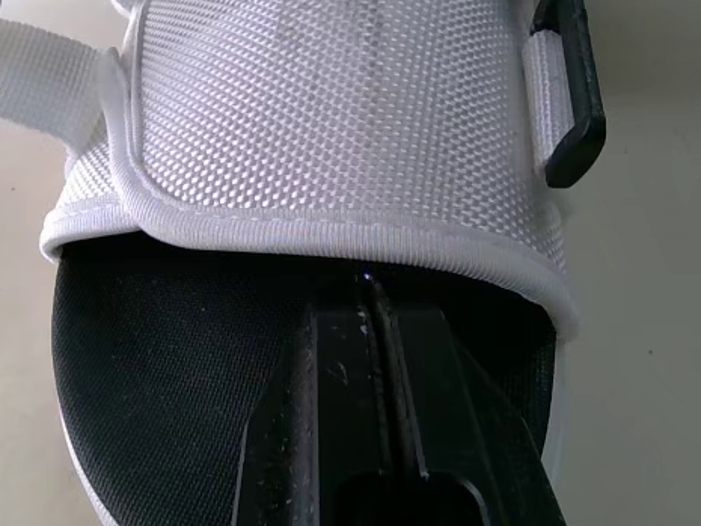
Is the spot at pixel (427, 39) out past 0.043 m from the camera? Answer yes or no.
yes
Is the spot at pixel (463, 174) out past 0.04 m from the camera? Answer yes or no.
yes
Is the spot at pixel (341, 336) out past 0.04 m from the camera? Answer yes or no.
yes
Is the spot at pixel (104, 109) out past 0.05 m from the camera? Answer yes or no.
yes
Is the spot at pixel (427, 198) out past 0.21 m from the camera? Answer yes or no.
no
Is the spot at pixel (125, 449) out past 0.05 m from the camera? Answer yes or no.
yes
